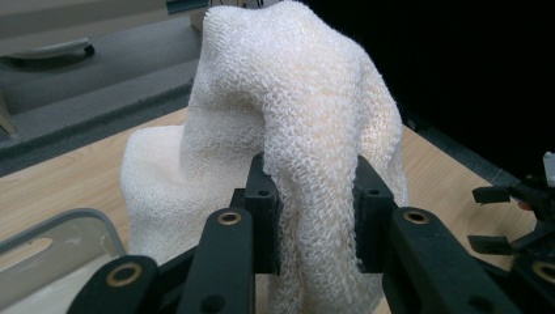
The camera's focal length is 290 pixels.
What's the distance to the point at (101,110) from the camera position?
Looks like 136.2 centimeters.

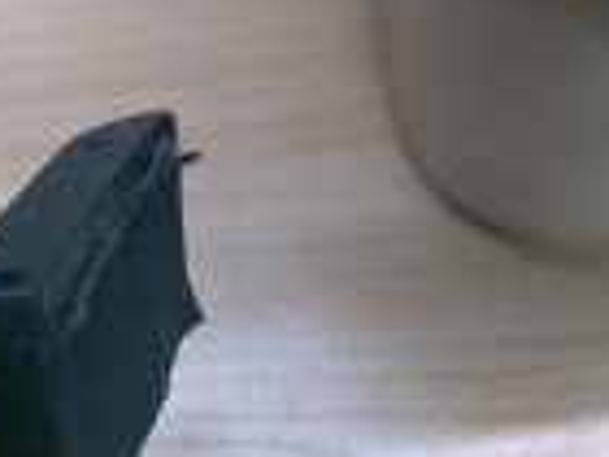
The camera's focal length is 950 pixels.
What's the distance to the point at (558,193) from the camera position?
Looks like 15.4 centimeters.

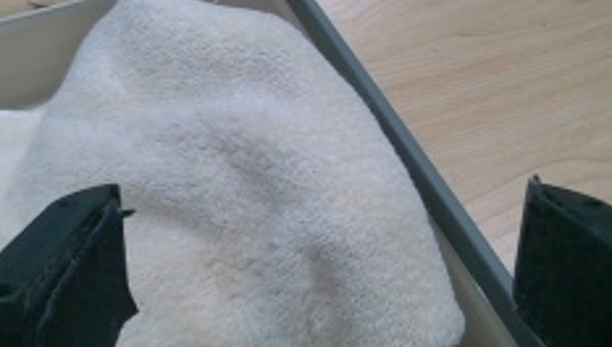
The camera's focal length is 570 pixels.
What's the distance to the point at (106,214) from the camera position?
Looks like 8.6 centimeters.

